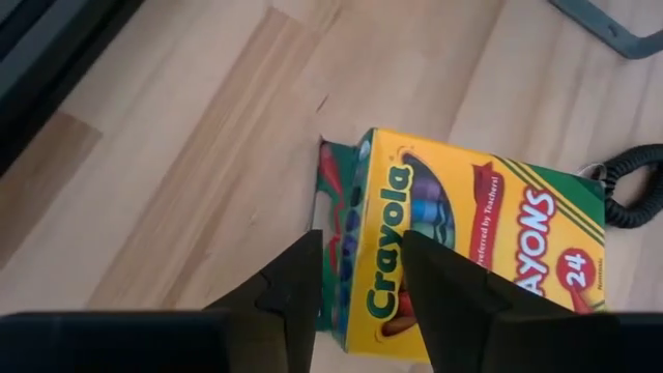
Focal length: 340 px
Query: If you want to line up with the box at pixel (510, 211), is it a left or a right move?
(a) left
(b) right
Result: b
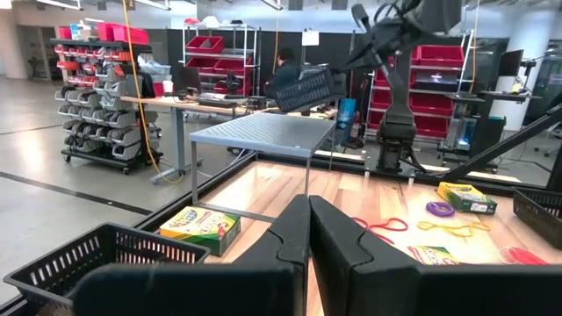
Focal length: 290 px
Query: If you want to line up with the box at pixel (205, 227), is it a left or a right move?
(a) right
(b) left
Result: b
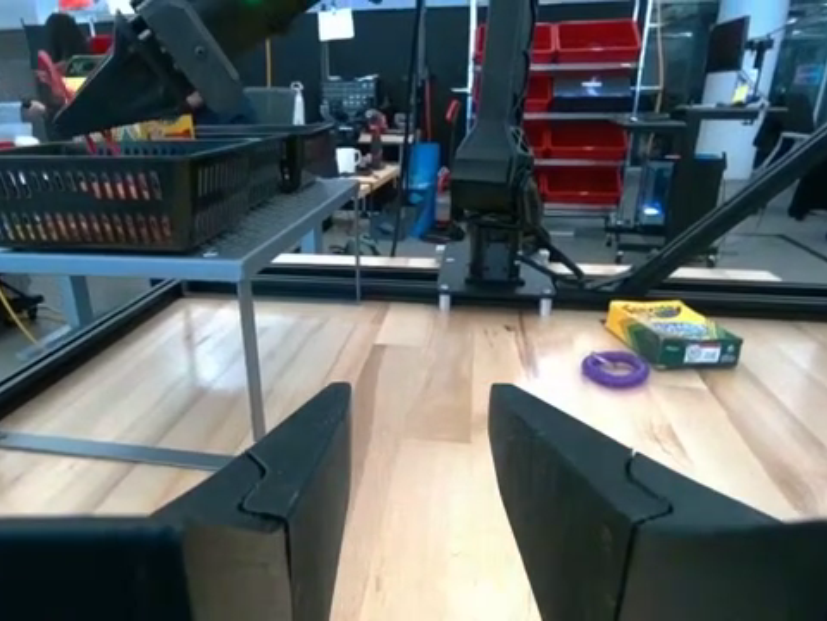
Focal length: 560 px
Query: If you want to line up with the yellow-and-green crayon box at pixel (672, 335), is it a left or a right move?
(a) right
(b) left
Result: a
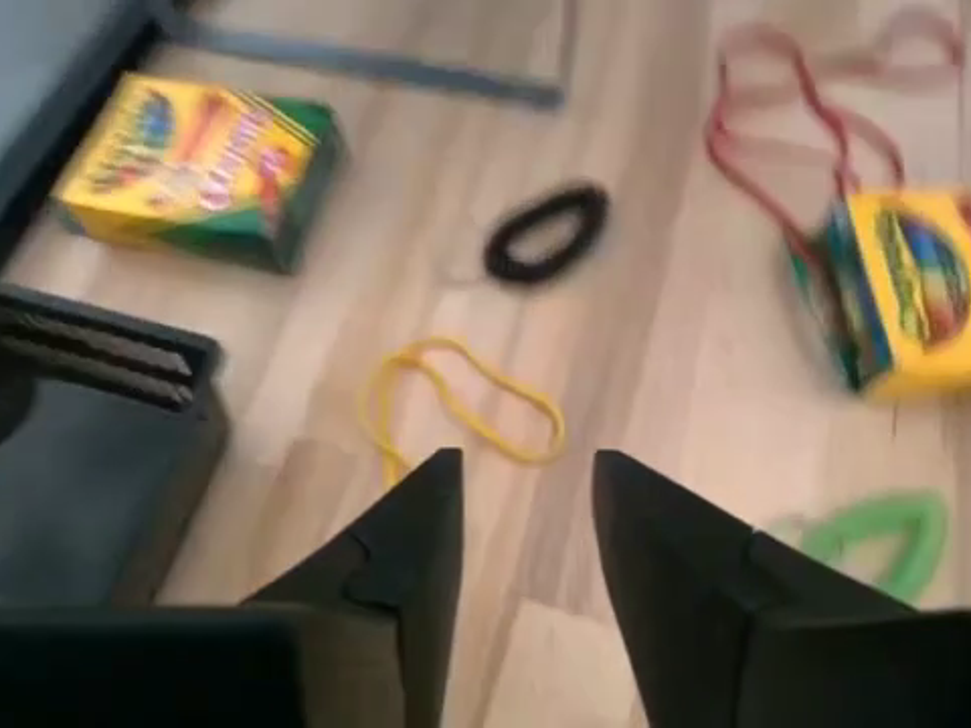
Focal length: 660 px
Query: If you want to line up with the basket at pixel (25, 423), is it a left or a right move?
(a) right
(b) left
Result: b
